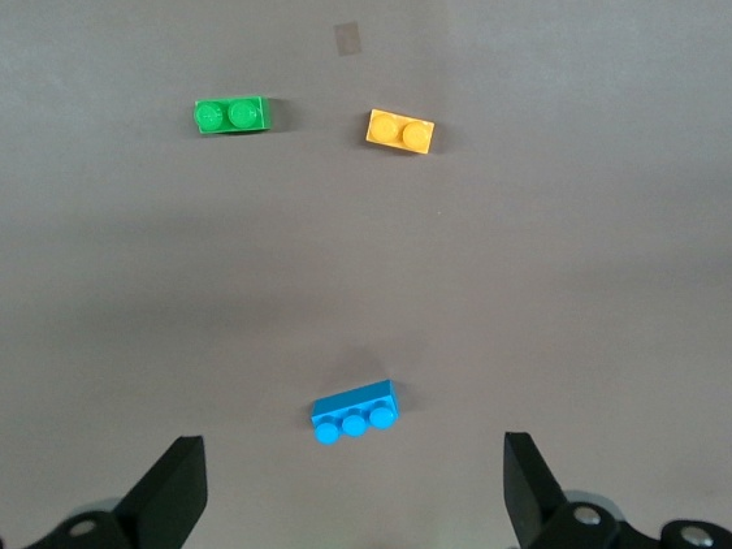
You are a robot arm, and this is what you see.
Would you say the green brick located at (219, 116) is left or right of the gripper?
Left.
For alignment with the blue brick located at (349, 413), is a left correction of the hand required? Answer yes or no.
Yes.
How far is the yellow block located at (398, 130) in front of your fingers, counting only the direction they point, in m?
0.342 m.
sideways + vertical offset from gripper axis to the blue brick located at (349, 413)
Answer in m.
0.035 m to the left and 0.152 m down.
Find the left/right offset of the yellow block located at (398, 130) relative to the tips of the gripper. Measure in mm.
19 mm to the right.
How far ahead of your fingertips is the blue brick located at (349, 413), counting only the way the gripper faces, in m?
0.388 m.
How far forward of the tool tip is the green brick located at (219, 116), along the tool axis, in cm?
32.0 cm.
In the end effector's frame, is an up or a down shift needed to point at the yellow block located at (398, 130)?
Up.
